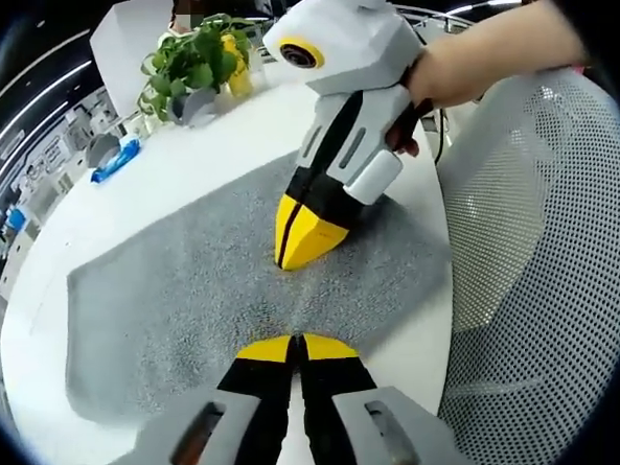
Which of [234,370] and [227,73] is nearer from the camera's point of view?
[234,370]

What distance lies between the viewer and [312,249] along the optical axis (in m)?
0.136

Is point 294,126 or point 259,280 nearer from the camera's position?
point 259,280

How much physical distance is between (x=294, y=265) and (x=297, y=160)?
7.5 centimetres

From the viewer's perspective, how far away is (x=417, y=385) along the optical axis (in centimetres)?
9.6

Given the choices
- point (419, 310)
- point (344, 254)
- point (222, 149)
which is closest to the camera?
point (419, 310)

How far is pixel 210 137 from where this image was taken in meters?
0.361

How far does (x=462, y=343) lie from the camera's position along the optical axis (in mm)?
104

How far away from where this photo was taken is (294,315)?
124mm

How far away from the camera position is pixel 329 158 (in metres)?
0.135

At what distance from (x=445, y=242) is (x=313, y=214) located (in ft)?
0.387

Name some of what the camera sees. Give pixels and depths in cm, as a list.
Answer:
- potted plant (192, 65): 37.6 cm
- grey towel (187, 295): 13.6 cm
- white table (187, 169): 29.1 cm

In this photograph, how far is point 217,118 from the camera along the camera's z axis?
17.19 inches

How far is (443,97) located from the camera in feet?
0.327

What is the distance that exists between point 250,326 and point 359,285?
7.4cm

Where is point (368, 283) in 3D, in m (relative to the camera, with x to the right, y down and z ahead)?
(0.039, 0.034, 0.141)

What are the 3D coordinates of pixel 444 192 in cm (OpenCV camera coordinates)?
(14.0, -4.1, 19.7)

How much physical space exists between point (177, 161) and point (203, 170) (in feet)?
0.328
